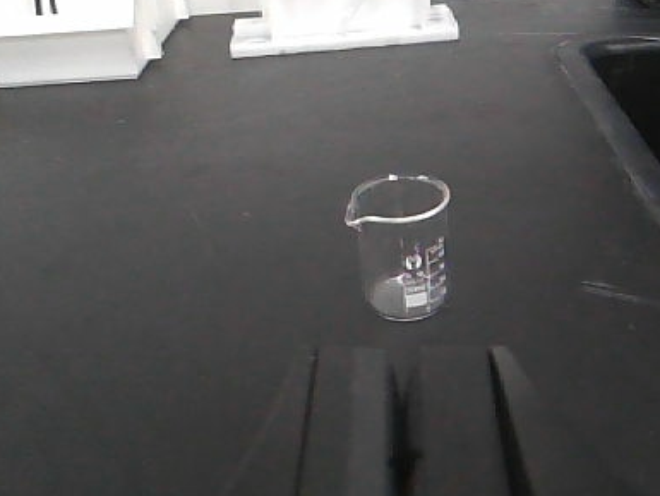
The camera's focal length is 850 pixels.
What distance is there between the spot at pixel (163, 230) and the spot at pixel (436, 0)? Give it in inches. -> about 20.7 inches
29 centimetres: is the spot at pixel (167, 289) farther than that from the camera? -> yes
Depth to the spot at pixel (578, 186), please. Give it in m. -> about 0.521 metres
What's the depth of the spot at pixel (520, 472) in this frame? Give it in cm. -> about 9.0 centimetres
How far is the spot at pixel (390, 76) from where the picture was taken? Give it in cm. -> about 72.5 centimetres
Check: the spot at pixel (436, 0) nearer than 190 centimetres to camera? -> yes
